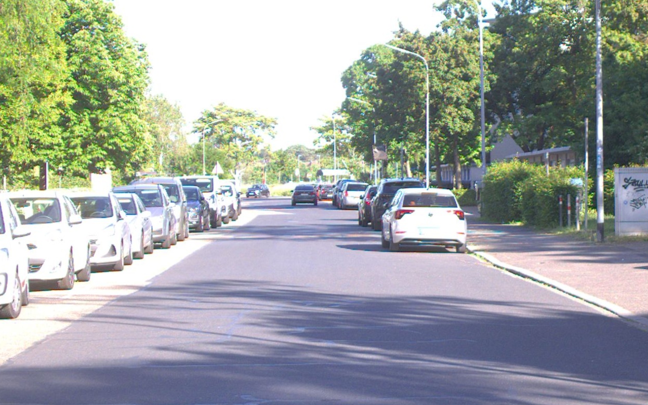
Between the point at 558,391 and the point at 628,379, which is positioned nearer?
the point at 558,391

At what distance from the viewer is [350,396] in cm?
1255

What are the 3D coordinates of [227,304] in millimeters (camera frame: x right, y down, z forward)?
(-1199, 1266, 22177)

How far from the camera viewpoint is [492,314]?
2045 cm

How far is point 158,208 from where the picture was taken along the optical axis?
39044 mm

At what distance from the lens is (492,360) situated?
1528cm

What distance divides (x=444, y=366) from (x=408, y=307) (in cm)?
678

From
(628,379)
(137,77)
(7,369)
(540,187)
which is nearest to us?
(628,379)

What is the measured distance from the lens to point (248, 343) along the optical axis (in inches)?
658

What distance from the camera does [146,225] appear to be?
125ft

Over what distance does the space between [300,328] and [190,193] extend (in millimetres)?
34237

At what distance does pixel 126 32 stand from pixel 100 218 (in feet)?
134

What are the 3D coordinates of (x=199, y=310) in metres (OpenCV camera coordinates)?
(-1.48, 1.27, 21.19)

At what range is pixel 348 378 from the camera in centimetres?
1374

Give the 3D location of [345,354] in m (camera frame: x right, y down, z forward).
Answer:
(0.19, 1.33, 15.64)

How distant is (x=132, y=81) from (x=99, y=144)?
2.79 meters

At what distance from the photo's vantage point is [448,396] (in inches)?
496

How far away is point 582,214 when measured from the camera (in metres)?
48.9

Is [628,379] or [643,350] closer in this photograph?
[628,379]

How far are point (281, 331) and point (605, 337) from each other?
326 centimetres

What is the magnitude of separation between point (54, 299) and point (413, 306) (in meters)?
5.18

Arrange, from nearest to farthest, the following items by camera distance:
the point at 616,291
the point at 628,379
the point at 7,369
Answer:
the point at 628,379 < the point at 7,369 < the point at 616,291

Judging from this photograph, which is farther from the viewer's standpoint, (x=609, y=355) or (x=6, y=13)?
(x=6, y=13)
